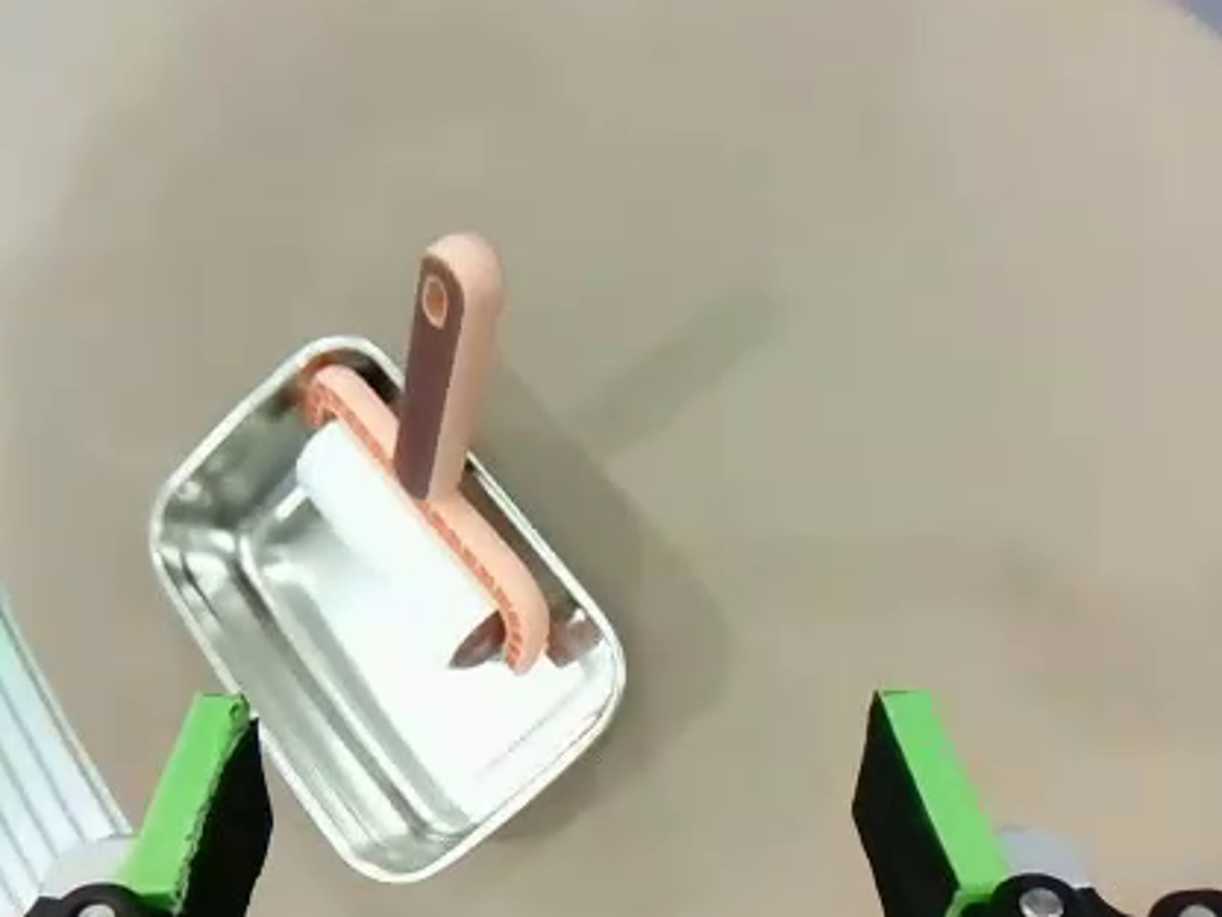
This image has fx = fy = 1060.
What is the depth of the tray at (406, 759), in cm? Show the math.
True size ≈ 18.9 cm
Edges: (219, 423), (527, 802)
Size in pixels = √((527 - 219)² + (802 - 423)²) = 488 px
Distance from the camera = focal length × true size / size in pixels = 1060 × 18.9 / 488 = 41.1 cm
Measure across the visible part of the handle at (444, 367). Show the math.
True size ≈ 2.5 cm
Edges: (406, 360), (484, 375)
Size in pixels = √((484 - 406)² + (375 - 360)²) = 79 px
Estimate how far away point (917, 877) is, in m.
0.11
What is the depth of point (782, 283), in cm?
41.3
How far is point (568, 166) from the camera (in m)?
0.45
